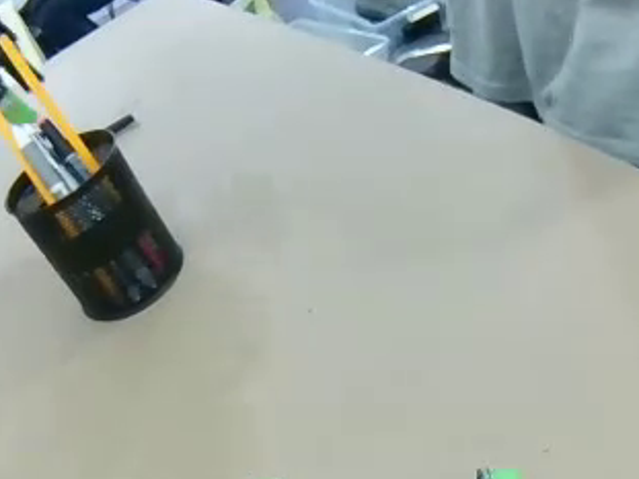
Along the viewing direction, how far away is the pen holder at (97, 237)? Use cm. Roughly 44.5 cm
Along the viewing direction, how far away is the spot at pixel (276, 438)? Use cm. Roughly 36.2 cm
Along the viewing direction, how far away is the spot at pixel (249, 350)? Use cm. Roughly 41.6 cm
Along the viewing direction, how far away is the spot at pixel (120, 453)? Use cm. Roughly 39.2 cm
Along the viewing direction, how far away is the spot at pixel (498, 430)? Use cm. Roughly 32.3 cm
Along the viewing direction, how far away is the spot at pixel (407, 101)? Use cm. Roughly 56.1 cm
